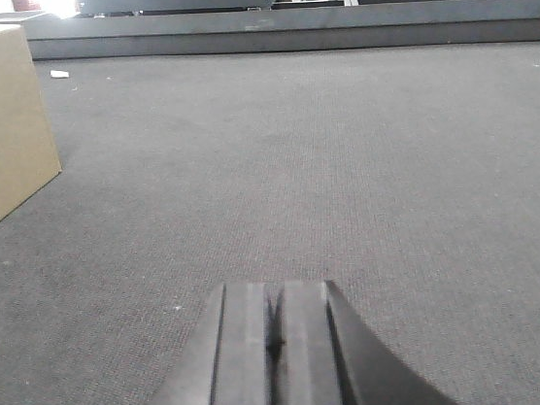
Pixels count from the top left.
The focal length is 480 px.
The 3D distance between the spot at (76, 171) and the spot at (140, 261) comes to 20.5 cm.
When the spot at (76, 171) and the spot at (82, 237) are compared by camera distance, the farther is the spot at (76, 171).
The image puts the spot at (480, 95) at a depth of 66.4 cm.
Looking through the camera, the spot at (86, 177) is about 51.3 cm away.
